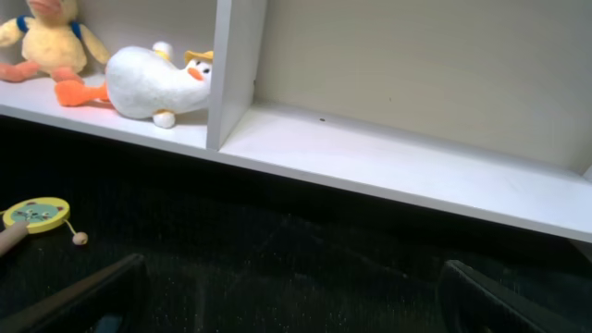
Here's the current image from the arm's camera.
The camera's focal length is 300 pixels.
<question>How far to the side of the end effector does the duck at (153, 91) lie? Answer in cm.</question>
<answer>Left 14.8 centimetres</answer>
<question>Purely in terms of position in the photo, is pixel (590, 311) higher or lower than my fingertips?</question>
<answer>Lower</answer>
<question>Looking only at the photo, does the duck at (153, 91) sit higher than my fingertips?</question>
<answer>Yes</answer>
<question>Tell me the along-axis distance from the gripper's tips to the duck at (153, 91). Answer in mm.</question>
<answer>231 millimetres</answer>
